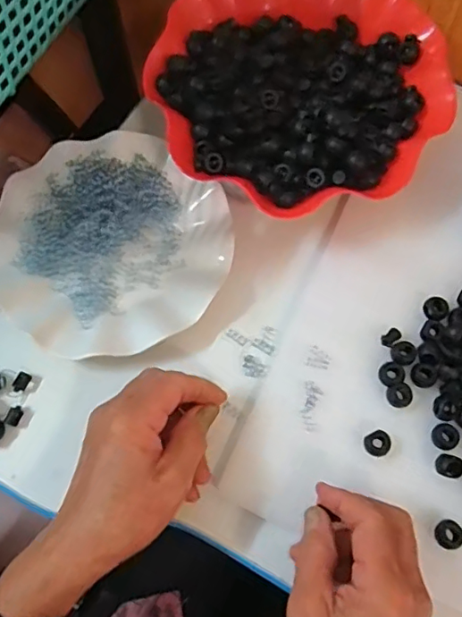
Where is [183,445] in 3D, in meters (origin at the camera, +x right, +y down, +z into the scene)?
(-0.029, 0.083, 0.328)

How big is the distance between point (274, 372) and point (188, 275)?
0.328 ft

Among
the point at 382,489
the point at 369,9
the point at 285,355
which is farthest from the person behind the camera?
the point at 369,9

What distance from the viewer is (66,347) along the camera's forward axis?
387mm

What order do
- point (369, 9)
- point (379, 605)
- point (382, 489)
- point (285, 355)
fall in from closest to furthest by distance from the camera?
point (379, 605), point (382, 489), point (285, 355), point (369, 9)

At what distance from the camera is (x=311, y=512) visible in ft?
1.096

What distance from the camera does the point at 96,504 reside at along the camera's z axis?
29.6cm

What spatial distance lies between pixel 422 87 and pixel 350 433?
0.274 meters

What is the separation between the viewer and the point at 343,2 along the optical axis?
462 millimetres

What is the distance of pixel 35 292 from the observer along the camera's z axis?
1.361ft

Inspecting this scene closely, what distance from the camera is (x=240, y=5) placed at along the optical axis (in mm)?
462

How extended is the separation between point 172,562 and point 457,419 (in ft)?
0.906

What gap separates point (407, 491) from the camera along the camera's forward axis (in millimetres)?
357

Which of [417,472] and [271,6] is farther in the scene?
[271,6]

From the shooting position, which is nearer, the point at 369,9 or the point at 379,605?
the point at 379,605

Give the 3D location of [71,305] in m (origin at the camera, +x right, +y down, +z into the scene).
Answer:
(-0.119, -0.002, 0.412)

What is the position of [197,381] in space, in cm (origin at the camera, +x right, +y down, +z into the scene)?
(-2.1, 4.6, 34.7)

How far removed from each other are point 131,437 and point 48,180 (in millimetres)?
239

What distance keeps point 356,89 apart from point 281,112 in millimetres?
63

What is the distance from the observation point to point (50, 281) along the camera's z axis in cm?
41.9

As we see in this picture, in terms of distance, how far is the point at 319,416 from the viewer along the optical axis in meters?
0.376

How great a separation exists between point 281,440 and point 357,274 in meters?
0.141
